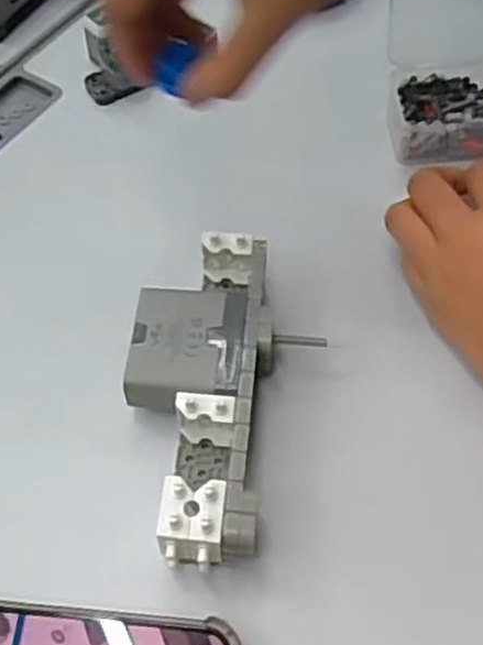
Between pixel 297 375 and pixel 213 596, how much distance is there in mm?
108

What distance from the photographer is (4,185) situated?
0.451 metres

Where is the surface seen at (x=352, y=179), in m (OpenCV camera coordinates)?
(0.061, -0.079, 0.443)

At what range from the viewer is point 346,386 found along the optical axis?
0.373m

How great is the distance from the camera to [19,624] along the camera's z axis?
30.2 cm

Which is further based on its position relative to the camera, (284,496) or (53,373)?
(53,373)

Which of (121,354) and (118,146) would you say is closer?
(121,354)

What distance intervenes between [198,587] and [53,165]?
25.8 centimetres

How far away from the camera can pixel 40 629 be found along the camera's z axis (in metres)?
0.301

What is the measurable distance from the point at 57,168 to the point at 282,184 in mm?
131

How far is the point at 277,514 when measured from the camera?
0.338m

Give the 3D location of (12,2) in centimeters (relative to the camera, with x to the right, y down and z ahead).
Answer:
(-15.0, -21.0, 51.0)

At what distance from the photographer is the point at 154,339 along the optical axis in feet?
1.148

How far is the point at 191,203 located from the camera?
44.7 cm

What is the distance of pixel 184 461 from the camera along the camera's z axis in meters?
0.348

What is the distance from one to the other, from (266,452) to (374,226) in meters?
0.144

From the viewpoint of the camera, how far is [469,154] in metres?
0.444

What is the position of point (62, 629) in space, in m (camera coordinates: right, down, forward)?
(-0.070, 0.119, 0.301)

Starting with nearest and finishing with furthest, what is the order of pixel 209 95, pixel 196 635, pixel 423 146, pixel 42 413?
pixel 196 635, pixel 209 95, pixel 42 413, pixel 423 146

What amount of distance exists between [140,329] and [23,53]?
9.99 inches

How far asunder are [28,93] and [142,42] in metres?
0.183

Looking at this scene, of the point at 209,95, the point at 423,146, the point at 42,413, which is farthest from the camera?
the point at 423,146

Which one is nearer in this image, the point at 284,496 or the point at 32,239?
the point at 284,496
